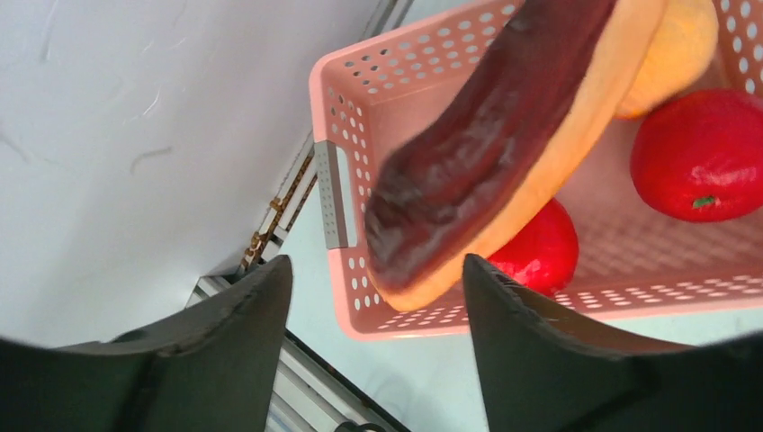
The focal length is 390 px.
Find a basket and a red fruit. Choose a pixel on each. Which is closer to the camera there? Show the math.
Basket: pixel (663, 265), depth: about 26.7 cm
Red fruit: pixel (697, 146), depth: about 21.6 cm
Comparison: 21.6 < 26.7
Answer: red fruit
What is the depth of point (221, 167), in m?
0.37
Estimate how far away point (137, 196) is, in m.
0.31
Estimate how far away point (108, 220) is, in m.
0.30
